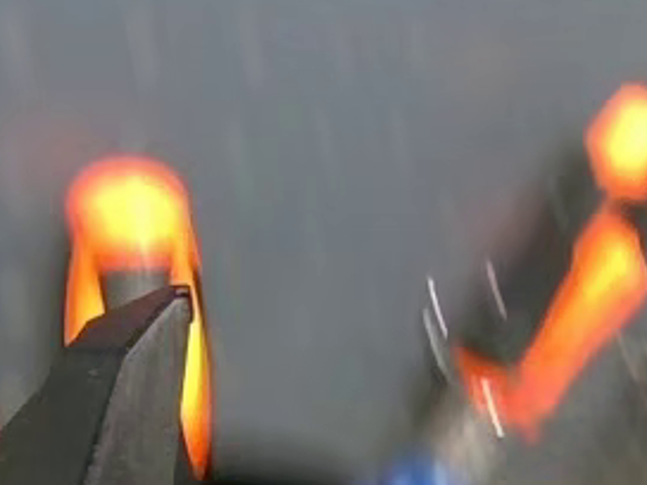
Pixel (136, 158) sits 200 millimetres from the camera.
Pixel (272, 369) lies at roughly 236 millimetres from the camera.
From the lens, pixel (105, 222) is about 190 millimetres away.
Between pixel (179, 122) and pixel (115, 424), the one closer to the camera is pixel (115, 424).
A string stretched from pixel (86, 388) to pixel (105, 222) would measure 91 millimetres.
